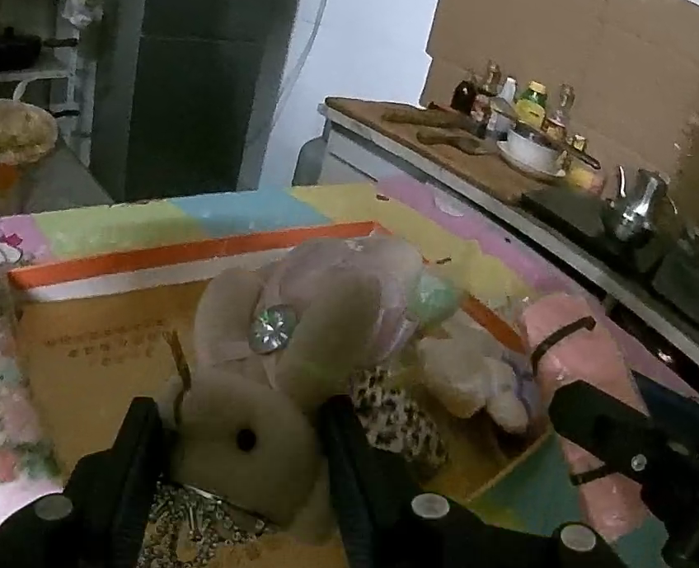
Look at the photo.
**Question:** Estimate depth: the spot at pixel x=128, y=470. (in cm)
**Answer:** 8.2 centimetres

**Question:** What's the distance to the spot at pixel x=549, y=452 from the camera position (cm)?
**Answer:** 29.5 centimetres

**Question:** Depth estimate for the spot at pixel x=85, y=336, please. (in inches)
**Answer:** 10.2 inches

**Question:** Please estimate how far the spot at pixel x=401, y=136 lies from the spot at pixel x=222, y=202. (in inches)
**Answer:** 29.5 inches

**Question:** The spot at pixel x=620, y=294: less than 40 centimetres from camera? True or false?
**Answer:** false

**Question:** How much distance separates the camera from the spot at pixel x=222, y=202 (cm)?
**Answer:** 46.4 centimetres

